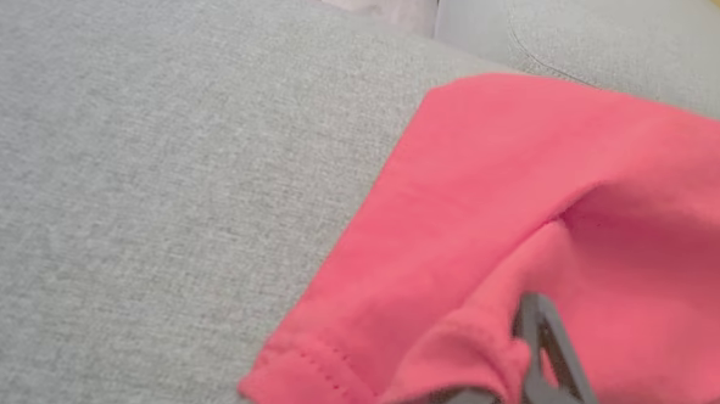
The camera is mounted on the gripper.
Prompt: How far away does the spot at [218, 206] sit from the point where this was shot in centimetres?
Response: 20.1

Prompt: From the viewpoint of this shot, is the spot at [541, 198] under 10 cm away? Return a boolean.
Response: False

Prompt: How far would I have to move to get from the spot at [659, 245] to the spot at [490, 194] in a straight line in centimetres?
Response: 5.4

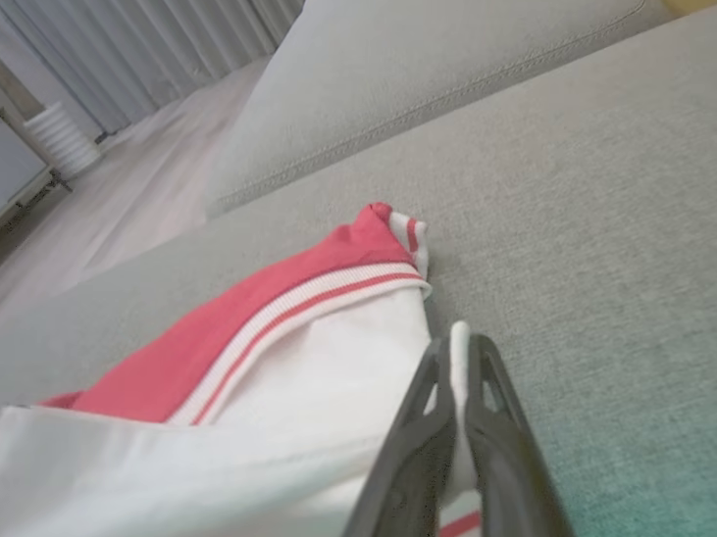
Prompt: How far away does the spot at [364, 101] sit from the point where this was shot in centimetres?
Response: 52.8

Prompt: From the viewpoint of this shot, is the spot at [566, 198] under 40 cm away? Return a boolean.
Response: True

Prompt: How far would I have to move to get from the spot at [364, 101] to the spot at [489, 318] in a straight line in centimetres?
Response: 41.8

